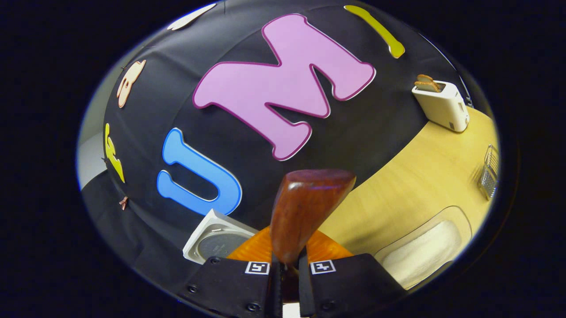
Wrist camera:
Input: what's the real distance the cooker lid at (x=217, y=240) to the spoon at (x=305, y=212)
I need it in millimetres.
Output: 323 mm
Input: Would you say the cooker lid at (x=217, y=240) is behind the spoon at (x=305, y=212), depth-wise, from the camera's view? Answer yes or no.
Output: Yes
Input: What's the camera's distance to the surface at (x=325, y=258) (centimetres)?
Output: 7.2 cm
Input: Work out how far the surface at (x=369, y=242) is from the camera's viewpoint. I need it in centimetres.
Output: 30.8 cm
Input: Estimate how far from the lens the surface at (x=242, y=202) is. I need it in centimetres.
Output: 43.0 cm
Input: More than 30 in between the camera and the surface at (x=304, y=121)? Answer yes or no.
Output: No
